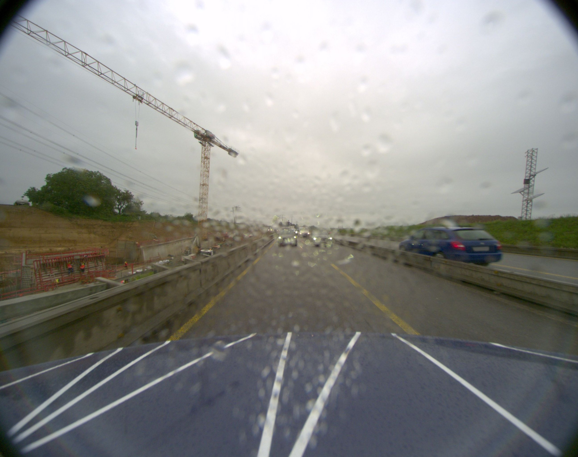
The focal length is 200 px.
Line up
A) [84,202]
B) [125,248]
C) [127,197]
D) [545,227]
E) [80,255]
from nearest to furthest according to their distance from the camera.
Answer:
1. [545,227]
2. [80,255]
3. [125,248]
4. [84,202]
5. [127,197]

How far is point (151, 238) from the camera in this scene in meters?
56.3

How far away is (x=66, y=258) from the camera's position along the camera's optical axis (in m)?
32.1

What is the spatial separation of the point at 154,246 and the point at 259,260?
2097 inches

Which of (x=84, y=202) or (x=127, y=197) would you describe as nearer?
(x=84, y=202)

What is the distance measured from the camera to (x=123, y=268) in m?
40.8

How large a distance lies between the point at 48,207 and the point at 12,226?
25.8ft

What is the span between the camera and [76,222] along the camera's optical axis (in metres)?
53.6

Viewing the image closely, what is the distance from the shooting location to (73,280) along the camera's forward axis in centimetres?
3247

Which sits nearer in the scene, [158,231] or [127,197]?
[158,231]

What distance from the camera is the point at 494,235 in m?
5.65

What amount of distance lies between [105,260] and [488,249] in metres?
52.0

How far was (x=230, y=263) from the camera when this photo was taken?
726cm

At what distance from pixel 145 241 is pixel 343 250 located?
51167mm

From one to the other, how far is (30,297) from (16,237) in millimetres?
32871

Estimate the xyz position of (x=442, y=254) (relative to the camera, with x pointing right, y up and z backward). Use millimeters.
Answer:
(5478, -844, -7317)

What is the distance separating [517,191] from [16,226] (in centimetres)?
9486

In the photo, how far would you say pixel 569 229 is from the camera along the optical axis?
1488cm

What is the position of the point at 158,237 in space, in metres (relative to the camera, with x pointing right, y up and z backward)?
(-38.58, -2.11, -59.46)

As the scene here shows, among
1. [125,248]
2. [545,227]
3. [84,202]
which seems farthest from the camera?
[84,202]

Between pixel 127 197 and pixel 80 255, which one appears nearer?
pixel 80 255

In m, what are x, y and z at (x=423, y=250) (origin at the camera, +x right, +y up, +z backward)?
(5.53, -0.82, -8.40)

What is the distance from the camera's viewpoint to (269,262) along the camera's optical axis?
405 inches
